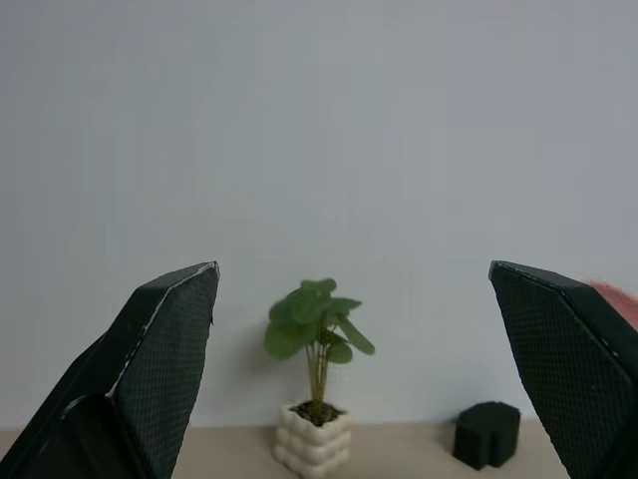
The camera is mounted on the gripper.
Say how far the knobbly white pot located at [313, 439] is from the spot at [550, 277]. -> 51.5cm
Judge whether the spot at [319, 295] lies more than 100cm away from the camera. (yes/no) -> no
What's the camera's distance to the knobbly white pot located at [313, 439]? -> 52.4cm
